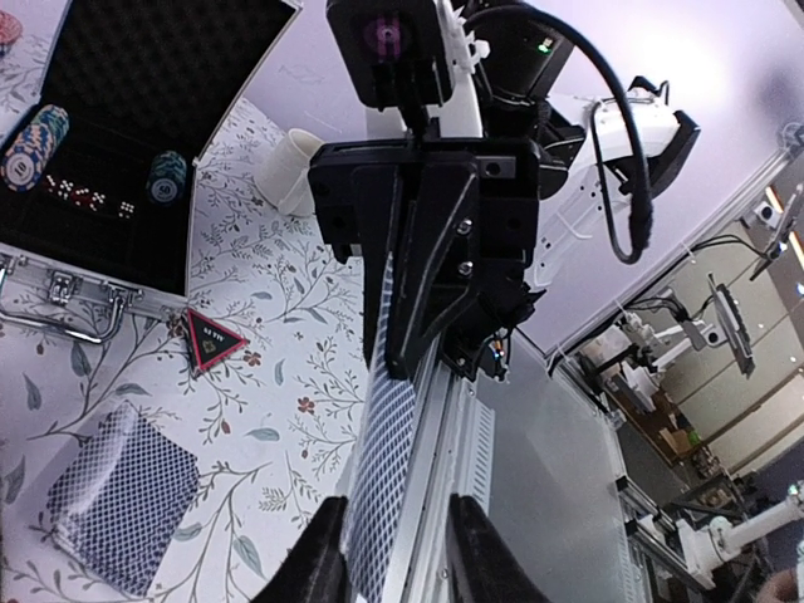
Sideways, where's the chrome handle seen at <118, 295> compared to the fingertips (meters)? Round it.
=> left 0.20 m
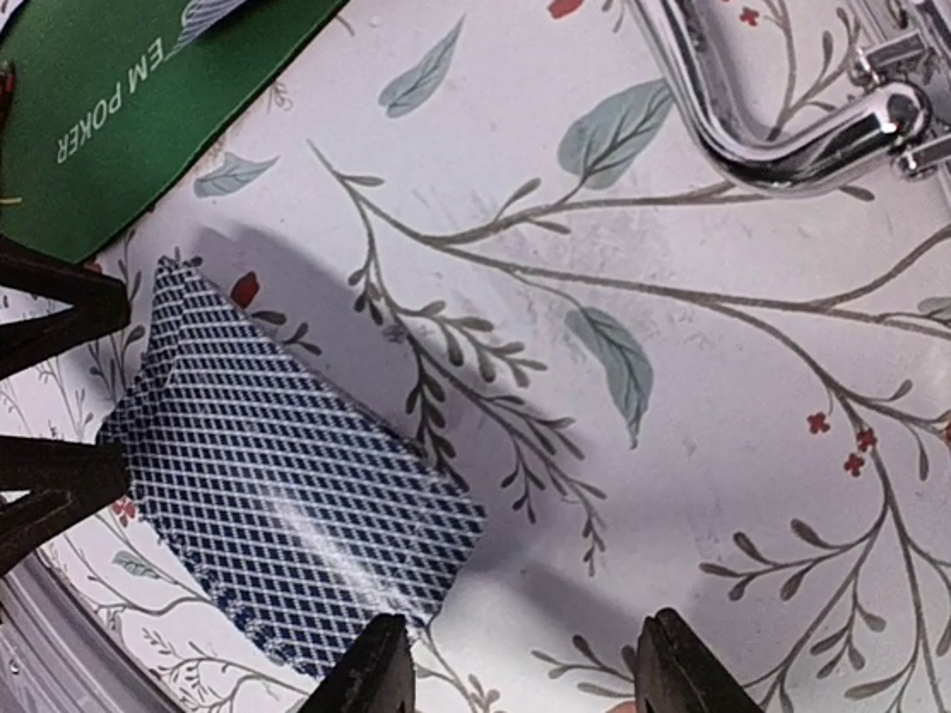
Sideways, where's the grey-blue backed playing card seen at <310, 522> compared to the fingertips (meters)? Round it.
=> left 0.04 m
